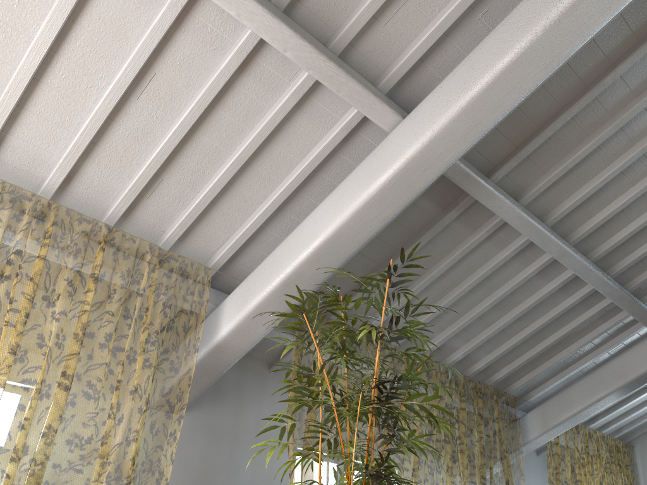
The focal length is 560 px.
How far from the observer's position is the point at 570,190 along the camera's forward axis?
462 cm

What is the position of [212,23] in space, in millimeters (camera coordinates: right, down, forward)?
(-612, -1208, 3091)

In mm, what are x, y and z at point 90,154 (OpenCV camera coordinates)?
(-1444, -547, 3475)

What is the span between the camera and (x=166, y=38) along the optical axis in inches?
122

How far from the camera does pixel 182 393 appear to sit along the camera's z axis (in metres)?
9.18

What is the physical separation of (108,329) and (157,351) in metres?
1.21

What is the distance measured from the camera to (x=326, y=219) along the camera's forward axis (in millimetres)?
3628

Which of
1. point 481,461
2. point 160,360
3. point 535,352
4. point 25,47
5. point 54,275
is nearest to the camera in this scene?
point 25,47

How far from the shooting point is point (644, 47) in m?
3.73

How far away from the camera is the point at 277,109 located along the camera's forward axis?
3.47 meters

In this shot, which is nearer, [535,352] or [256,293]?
[256,293]

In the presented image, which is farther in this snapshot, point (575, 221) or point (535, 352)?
point (535, 352)

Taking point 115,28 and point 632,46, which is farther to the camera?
point 632,46

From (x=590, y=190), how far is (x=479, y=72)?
2.05m

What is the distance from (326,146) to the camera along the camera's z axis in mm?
3733

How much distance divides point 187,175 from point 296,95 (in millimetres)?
919

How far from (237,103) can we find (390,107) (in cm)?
94

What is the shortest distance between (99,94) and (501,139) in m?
2.73

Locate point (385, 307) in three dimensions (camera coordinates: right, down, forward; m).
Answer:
(0.37, 0.40, 3.38)

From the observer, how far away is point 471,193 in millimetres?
4041

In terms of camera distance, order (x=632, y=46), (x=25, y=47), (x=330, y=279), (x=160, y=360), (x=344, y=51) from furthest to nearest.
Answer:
(x=160, y=360)
(x=330, y=279)
(x=632, y=46)
(x=344, y=51)
(x=25, y=47)

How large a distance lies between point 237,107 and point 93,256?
7.61m

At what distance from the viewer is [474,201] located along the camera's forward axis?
4476 millimetres
